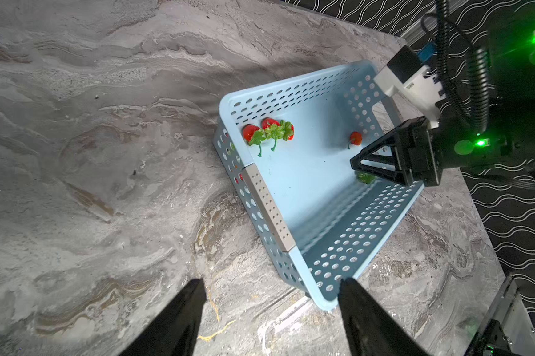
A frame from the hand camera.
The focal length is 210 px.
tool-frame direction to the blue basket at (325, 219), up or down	Down.
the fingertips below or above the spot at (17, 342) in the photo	Above.
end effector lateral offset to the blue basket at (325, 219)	Right by 7.8cm.
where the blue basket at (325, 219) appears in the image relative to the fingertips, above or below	Above.
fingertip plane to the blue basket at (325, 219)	19.3cm.
